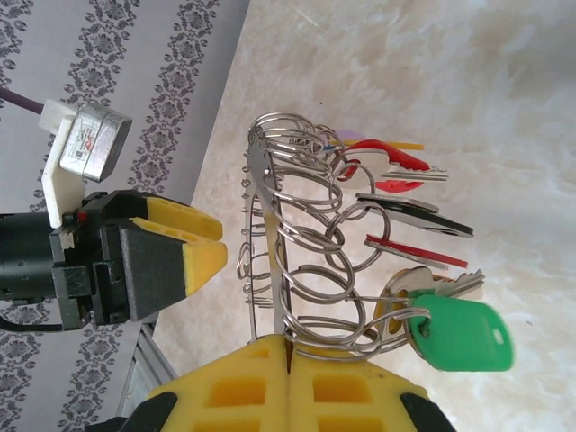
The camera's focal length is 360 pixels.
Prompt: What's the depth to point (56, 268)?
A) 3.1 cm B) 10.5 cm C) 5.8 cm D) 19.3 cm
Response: D

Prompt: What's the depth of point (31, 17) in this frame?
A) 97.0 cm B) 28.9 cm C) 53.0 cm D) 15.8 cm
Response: C

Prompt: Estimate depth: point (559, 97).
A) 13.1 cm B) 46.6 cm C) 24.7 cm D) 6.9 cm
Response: C

